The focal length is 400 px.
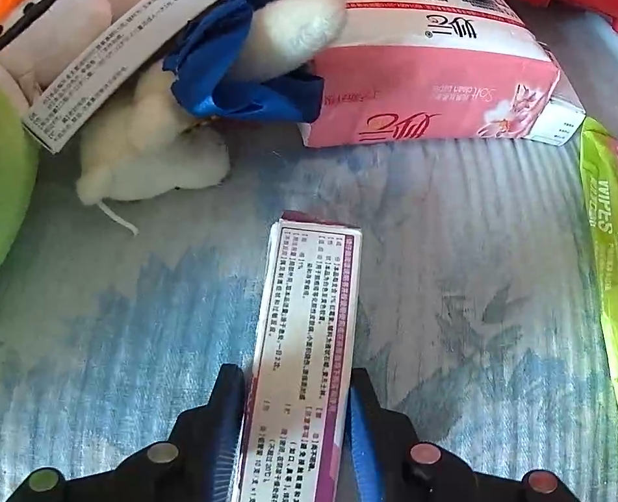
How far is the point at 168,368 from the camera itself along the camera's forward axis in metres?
0.151

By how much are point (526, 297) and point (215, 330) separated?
14.6 cm

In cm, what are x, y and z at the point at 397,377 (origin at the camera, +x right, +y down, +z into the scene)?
(3.7, 5.1, 15.5)

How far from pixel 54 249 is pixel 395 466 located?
0.180 metres

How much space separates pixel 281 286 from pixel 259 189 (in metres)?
0.074

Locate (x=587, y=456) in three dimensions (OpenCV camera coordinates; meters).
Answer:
(0.139, 0.097, 0.140)

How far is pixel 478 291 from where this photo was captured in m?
0.173

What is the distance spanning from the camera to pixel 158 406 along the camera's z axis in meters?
0.144

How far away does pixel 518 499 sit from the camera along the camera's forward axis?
0.201 feet

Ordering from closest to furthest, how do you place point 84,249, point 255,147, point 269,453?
point 269,453 → point 84,249 → point 255,147

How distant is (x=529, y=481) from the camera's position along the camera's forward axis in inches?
2.47

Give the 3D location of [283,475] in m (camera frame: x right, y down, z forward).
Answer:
(-0.007, 0.066, 0.105)

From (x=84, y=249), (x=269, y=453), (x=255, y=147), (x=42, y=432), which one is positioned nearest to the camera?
(x=269, y=453)

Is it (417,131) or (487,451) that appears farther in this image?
(417,131)

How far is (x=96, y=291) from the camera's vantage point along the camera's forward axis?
162mm

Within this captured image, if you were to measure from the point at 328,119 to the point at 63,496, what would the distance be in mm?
170

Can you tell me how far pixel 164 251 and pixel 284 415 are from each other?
9.8 centimetres

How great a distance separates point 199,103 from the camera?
129mm

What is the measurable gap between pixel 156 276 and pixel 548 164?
23.2cm

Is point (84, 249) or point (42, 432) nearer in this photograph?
point (42, 432)

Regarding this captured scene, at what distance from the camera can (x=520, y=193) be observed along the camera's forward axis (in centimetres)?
20.1

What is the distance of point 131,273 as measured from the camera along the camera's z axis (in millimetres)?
168
